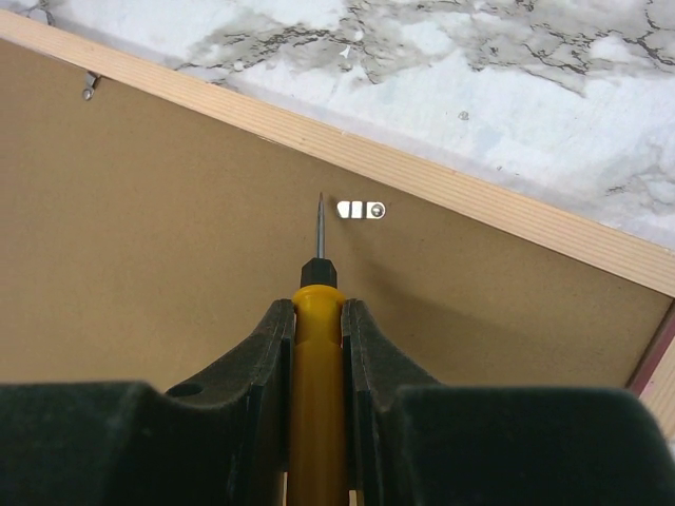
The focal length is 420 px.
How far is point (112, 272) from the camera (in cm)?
24.3
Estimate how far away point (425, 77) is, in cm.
18.7
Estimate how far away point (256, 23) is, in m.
0.213
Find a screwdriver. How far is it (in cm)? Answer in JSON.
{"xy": [317, 455], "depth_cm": 9.3}
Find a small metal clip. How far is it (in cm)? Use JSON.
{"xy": [357, 210], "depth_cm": 19.2}
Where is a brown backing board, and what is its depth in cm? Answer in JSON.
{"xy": [158, 224], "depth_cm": 22.9}
